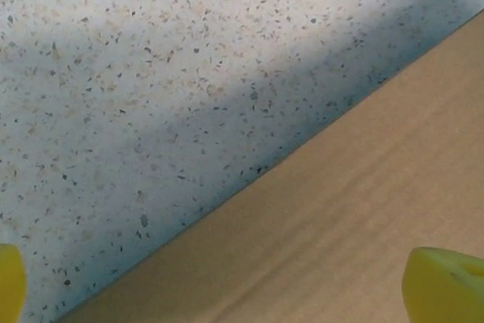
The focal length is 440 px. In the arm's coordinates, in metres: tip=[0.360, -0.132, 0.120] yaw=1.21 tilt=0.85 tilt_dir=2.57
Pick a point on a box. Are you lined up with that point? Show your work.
Box: at (416, 153)
Going straight down, the gripper lands at: (155, 268)
Gap right in the picture ≈ 0.103 m
Gap up in the picture ≈ 0.047 m
Picture right, in the arm's axes = (cos(yaw), sin(yaw)) = (cos(1.21), sin(1.21)) = (0.353, 0.936)
Picture up, in the arm's axes = (-sin(yaw), cos(yaw)) = (-0.936, 0.353)
Move = gap right × picture right + gap up × picture up = 0.103 × (0.353, 0.936) + 0.047 × (-0.936, 0.353) = (-0.008, 0.113) m
New position = tip + move = (0.360, -0.132) + (-0.008, 0.113) = (0.352, -0.019) m
Distance to move = √((-0.008)² + 0.113²) = 0.113 m
Lined up (within 0.02 m)? 0.113 ≥ 0.02, so no
